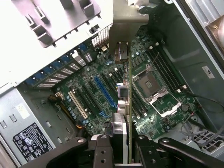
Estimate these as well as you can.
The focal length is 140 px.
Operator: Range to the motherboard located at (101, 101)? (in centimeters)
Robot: 39.2 centimetres.
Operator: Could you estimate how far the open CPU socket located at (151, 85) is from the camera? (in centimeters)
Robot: 39.6 centimetres.
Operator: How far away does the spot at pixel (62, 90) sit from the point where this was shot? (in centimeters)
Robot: 38.9 centimetres.
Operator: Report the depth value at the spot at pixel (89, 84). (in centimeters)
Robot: 38.2 centimetres.
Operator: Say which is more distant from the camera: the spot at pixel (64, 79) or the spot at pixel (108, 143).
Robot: The spot at pixel (64, 79).
